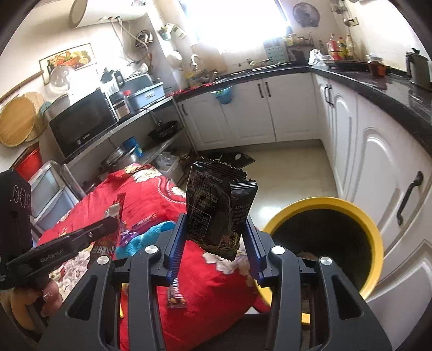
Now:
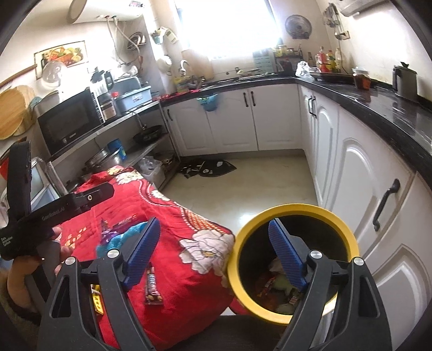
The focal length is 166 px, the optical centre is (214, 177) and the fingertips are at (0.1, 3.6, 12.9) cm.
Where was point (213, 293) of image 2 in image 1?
[237, 293]
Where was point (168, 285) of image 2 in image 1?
[192, 287]
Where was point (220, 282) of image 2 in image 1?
[245, 282]
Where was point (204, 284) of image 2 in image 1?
[229, 285]
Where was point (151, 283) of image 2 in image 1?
[174, 285]
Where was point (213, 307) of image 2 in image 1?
[237, 307]
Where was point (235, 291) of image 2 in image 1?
[259, 290]
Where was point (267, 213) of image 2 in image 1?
[293, 208]
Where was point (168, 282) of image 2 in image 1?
[192, 284]
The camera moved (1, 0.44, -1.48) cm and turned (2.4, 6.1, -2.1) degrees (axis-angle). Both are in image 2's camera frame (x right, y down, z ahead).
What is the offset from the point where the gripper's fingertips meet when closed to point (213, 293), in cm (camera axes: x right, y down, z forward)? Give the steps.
Same point in image 1: (237, 293)
Lens distortion: too large to triangulate
Depth by eye ≈ 23.7 cm
Right of the camera ≈ -0.3 cm
Down from the camera ≈ 20.0 cm
From the fingertips = (right, down, depth) - fingertips = (-0.3, 20.0, 23.7) - (0.1, 3.6, 12.9) = (-0.4, 16.4, 10.8) cm
Would the fingertips close on that exact spot? no
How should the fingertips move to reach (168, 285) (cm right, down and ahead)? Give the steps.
Same point in image 1: (192, 287)
Lens distortion: too large to triangulate
Depth by eye ≈ 21.9 cm
Right of the camera ≈ -7.4 cm
Down from the camera ≈ 17.4 cm
From the fingertips = (right, down, depth) - fingertips = (-7.4, 17.4, 21.9) - (0.1, 3.6, 12.9) = (-7.5, 13.8, 9.0) cm
Would the fingertips close on that exact spot? no
